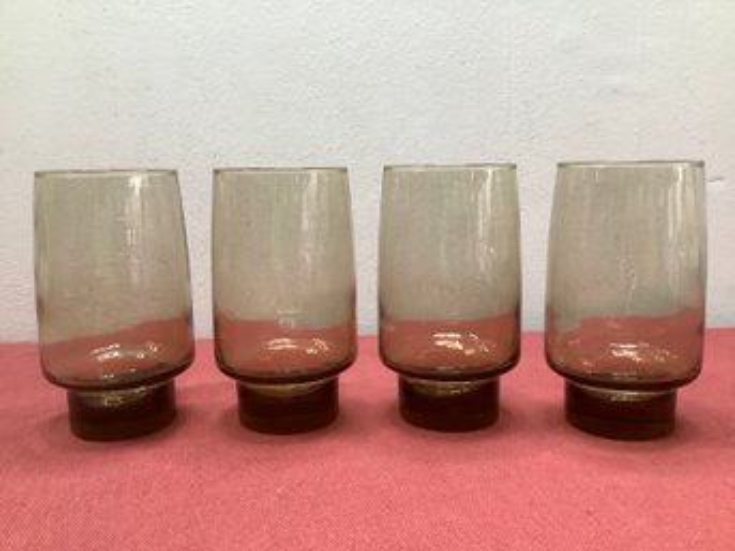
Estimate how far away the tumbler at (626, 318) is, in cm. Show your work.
Opposite edges: (626, 161), (626, 440)
Physical span ≈ 13.1 cm
Span in the image = 440 - 161 = 279 px
Focal length ≈ 660 px
Depth = focal length · physical span / span in the image = 660 · 13.1 / 279 = 31.0 cm
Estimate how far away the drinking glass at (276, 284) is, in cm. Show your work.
Opposite edges: (284, 168), (284, 434)
Physical span ≈ 13.0 cm
Span in the image = 434 - 168 = 266 px
Depth = focal length · physical span / span in the image = 660 · 13.0 / 266 = 32.3 cm
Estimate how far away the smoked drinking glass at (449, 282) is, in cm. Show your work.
Opposite edges: (449, 165), (449, 432)
Physical span ≈ 13.0 cm
Span in the image = 432 - 165 = 267 px
Depth = focal length · physical span / span in the image = 660 · 13.0 / 267 = 32.1 cm
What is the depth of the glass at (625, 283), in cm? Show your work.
Opposite edges: (632, 162), (620, 439)
Physical span ≈ 13.0 cm
Span in the image = √((632 - 620)² + (439 - 162)²) = 277 px
Depth = focal length · physical span / span in the image = 660 · 13.0 / 277 = 31.0 cm
